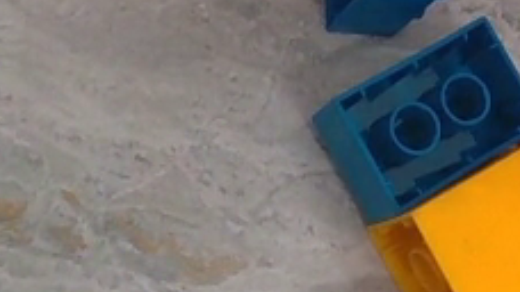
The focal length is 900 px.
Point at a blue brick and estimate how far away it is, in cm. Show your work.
Pixel: (441, 115)
Opposite edges: (338, 172), (519, 71)
Apparent size = sqrt((519 - 338)**2 + (172 - 71)**2) = 207 px
True size ~ 5.2 cm
Distance = focal length * true size / apparent size = 900 * 5.2 / 207 = 22.6 cm
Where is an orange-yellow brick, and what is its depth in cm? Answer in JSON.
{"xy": [496, 240], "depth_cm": 20.7}
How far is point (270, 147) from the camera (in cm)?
23.0
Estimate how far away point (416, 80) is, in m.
0.23
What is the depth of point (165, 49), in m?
0.23
